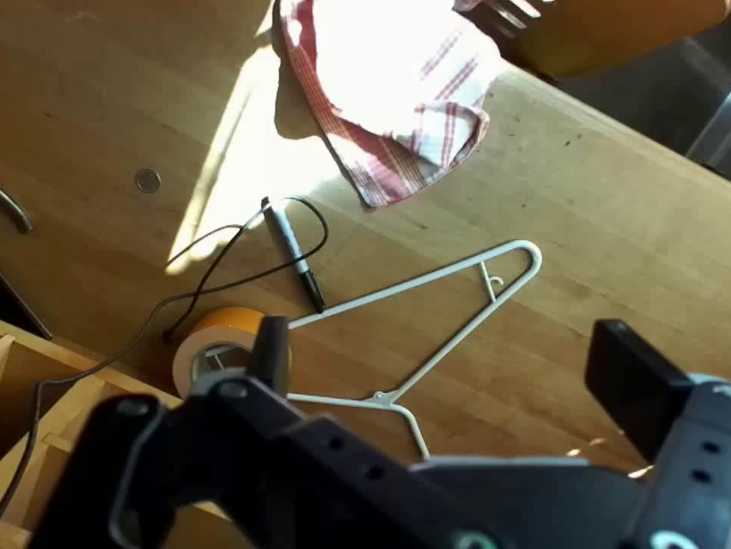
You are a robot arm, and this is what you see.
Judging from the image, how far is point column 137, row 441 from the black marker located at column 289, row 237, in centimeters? approximately 47.6 centimeters
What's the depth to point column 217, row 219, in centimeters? approximately 56.7 centimeters
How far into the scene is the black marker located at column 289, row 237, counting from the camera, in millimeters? approximately 565 millimeters
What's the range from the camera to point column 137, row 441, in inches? approximately 3.8 inches
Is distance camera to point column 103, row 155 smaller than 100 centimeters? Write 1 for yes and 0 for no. 1
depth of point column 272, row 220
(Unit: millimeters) approximately 565 millimeters
